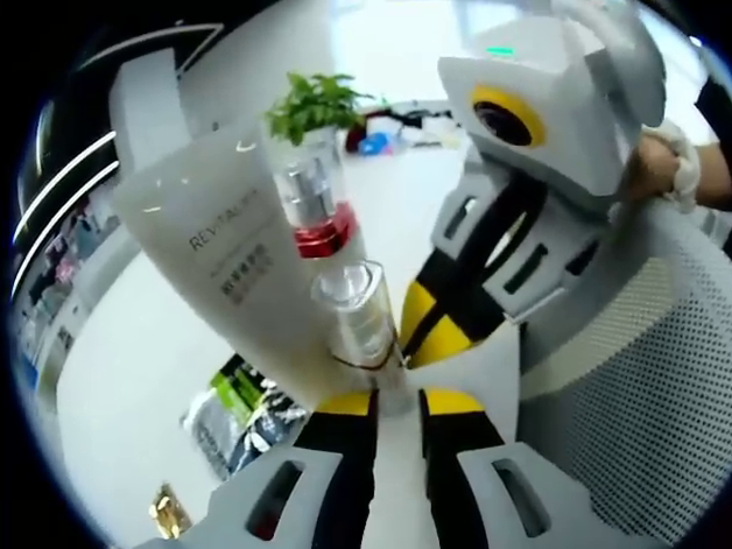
Input: Could you check which is nearer to the camera, the spot at 195,360 or the spot at 399,236?
Output: spot at 195,360
Input: Could you check which is nearer to the camera, the spot at 236,449 or the spot at 329,407?
Output: spot at 329,407
Input: Could you check which is nearer to the camera, the spot at 381,150 or the spot at 250,324?
Output: spot at 250,324
Input: What's the z-distance of the spot at 316,171 from the camera? Answer in centimetres. Leave out the unit.
Output: 10.7
Input: How far from the spot at 316,171 is the spot at 329,407? Answer in centimetres. Leave out the unit.
Output: 10.2
